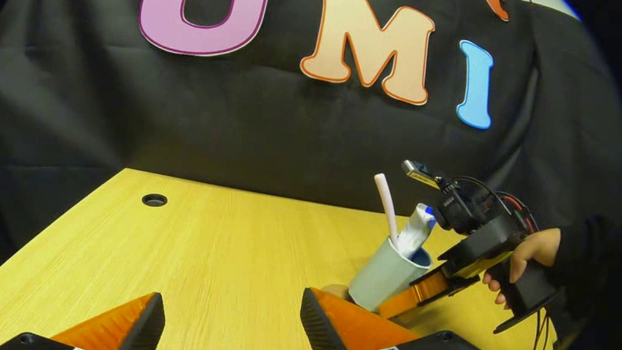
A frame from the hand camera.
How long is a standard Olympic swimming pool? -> 50 metres
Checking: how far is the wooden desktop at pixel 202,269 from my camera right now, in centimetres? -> roughly 33.8 centimetres
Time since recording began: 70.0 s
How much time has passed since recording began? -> 70.0 s
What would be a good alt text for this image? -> A hand-held gripper beside a tilted cup on a wooden table, with colourful letters on a black backdrop.
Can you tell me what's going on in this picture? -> A person's hand holds a gripper device against a tilted, pale cup with slender items in it on a light wooden table, in front of a black cloth with colourful letters.
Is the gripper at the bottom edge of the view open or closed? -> Open
